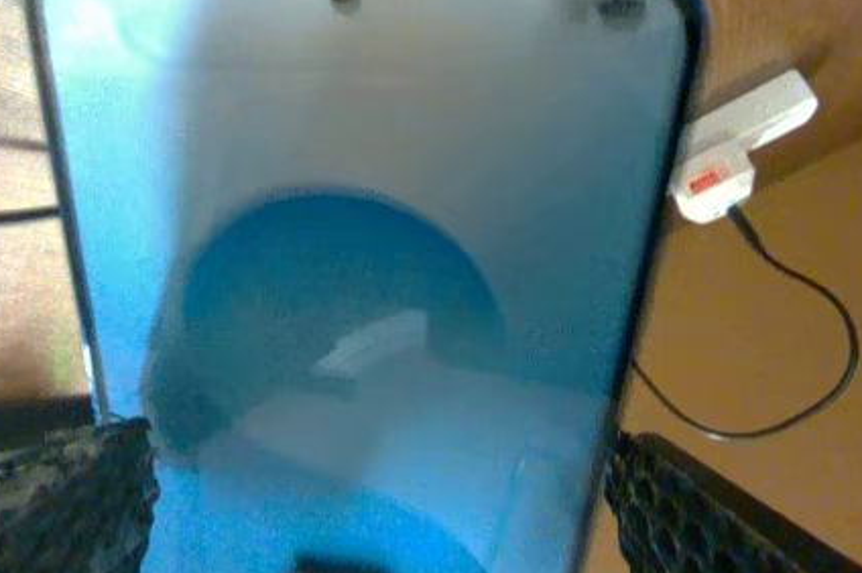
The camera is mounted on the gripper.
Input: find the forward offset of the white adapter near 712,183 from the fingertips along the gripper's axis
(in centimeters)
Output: ~32.2 centimeters
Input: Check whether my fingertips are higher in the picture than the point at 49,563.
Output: yes
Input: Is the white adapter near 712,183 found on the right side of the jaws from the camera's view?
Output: yes
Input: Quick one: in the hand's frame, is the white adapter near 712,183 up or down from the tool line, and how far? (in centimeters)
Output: 8.8 centimeters down
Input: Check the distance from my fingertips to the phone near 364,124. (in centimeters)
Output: ~5.0 centimeters
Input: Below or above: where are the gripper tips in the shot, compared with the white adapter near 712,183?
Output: below
